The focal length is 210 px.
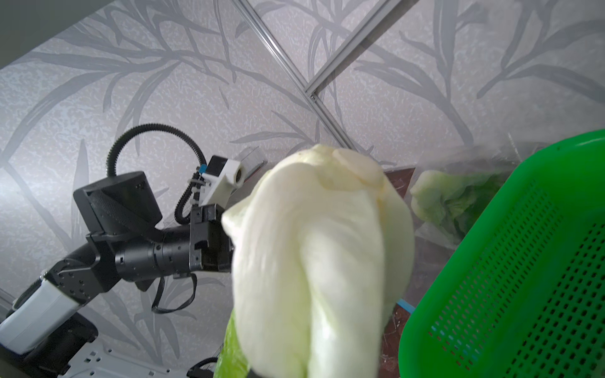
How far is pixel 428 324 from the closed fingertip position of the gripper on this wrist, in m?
0.241

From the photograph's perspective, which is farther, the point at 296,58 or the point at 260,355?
the point at 296,58

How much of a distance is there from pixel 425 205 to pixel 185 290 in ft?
2.378

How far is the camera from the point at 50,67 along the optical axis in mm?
574

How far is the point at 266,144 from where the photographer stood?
0.781 m

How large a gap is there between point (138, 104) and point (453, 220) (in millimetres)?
843

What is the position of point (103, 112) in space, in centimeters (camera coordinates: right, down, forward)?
(-55.5, -21.2, 61.5)

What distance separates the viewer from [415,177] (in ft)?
1.591

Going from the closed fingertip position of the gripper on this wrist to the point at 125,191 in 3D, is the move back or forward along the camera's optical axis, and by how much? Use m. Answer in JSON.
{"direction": "forward", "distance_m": 0.134}

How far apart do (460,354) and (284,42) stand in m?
0.855

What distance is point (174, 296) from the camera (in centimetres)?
68.1

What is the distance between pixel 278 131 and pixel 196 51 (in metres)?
0.355

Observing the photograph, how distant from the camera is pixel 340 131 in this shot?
2.773 feet

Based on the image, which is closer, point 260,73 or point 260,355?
point 260,355

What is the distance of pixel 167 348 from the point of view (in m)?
0.671

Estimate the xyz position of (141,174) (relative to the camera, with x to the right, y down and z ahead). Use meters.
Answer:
(-0.180, -0.018, 0.248)

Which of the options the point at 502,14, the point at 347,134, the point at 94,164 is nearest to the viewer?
the point at 502,14

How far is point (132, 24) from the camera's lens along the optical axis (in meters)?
0.639

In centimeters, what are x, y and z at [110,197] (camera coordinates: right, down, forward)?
(-19.4, 0.7, 22.2)

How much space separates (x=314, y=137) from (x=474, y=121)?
19.29 inches

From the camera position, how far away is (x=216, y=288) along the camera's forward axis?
0.720m

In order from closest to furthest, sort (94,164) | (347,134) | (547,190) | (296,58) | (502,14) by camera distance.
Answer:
(547,190)
(502,14)
(94,164)
(296,58)
(347,134)

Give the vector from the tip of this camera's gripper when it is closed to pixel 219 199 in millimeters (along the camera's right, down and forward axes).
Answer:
(-104, -39, 195)

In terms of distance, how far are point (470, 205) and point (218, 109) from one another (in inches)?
28.41

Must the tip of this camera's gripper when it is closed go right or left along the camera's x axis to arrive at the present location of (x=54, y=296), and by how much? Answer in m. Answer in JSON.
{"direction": "left", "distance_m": 0.293}

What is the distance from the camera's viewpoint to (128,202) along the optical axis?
9.11 inches

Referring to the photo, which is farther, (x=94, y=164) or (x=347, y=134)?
(x=347, y=134)
